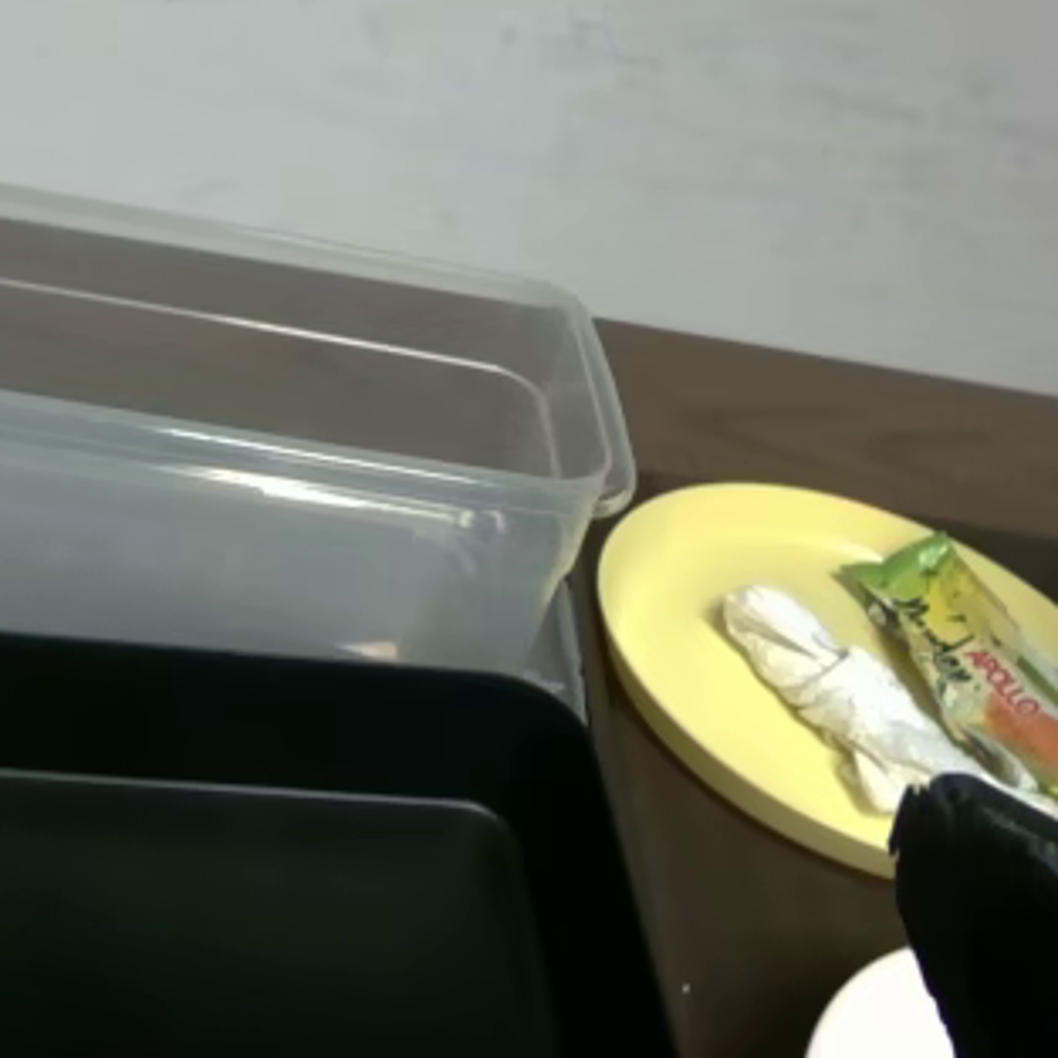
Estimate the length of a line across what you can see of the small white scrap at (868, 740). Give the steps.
Real size: about 3.3 cm
Edges: (843, 773), (907, 690)
Apparent size = sqrt((907 - 843)^2 + (773 - 690)^2) = 105 px
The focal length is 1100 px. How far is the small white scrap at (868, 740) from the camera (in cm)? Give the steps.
Distance = focal length * real size / apparent size = 1100 * 3.3 / 105 = 34.6 cm
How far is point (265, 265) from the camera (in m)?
0.374
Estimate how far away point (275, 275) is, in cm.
37.6
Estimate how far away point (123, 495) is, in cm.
27.8
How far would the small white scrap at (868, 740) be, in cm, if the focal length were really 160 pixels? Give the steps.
Distance = focal length * real size / apparent size = 160 * 3.3 / 105 = 5.0 cm
